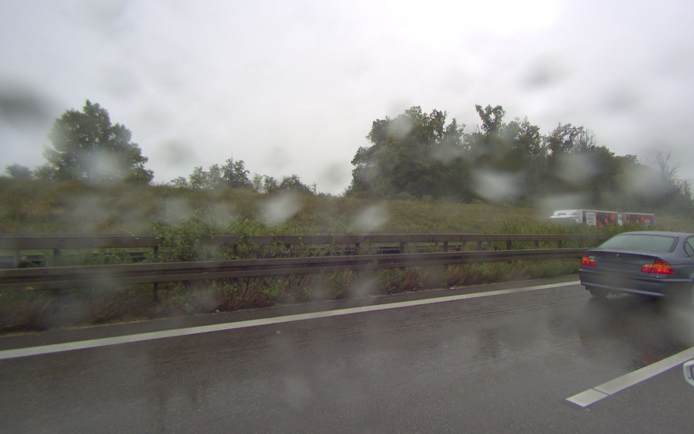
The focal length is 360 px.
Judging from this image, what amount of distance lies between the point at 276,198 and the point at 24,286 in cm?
3382

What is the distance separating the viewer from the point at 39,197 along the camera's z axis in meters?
27.5

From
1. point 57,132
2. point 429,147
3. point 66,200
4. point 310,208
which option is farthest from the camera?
point 429,147

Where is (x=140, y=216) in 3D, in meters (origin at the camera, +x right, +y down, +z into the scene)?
(-15.92, -0.01, 28.17)

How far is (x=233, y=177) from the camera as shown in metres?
64.2

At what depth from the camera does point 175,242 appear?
6.03 meters

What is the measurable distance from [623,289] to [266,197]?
34.6 m

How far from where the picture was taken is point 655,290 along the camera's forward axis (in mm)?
6133

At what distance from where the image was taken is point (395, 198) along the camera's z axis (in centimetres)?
4949

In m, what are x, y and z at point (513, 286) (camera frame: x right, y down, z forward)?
(3.92, 1.57, 8.46)

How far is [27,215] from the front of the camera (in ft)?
81.9

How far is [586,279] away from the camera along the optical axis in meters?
6.95

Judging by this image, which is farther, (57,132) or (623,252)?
(57,132)

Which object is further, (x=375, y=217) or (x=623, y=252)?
(x=375, y=217)

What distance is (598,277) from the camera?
6.82 meters

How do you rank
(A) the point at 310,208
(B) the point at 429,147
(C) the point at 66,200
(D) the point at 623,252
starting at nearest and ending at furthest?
(D) the point at 623,252, (C) the point at 66,200, (A) the point at 310,208, (B) the point at 429,147

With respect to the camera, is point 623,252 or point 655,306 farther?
point 623,252

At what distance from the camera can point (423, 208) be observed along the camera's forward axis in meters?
47.4

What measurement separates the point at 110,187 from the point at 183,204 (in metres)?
6.42

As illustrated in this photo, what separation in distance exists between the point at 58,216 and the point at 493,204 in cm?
5575

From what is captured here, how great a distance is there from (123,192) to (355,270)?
102ft

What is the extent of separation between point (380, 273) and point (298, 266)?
190cm

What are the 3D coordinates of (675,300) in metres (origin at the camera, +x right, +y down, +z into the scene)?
(5.50, 1.34, 6.01)
